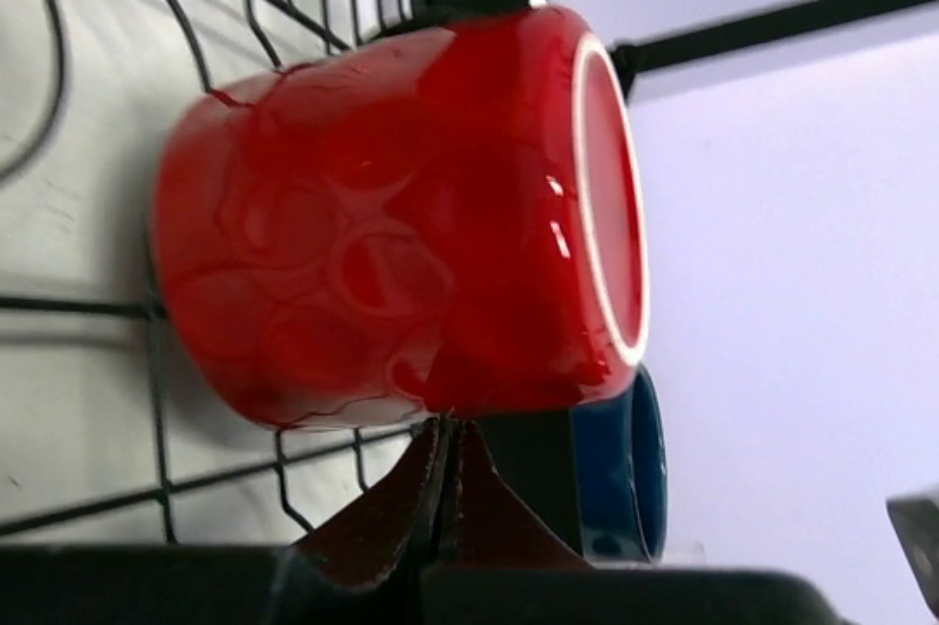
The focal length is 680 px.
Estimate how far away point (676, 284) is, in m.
0.677
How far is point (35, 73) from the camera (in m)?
0.139
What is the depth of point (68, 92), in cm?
14.6
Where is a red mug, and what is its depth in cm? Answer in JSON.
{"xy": [395, 227], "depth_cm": 11.6}
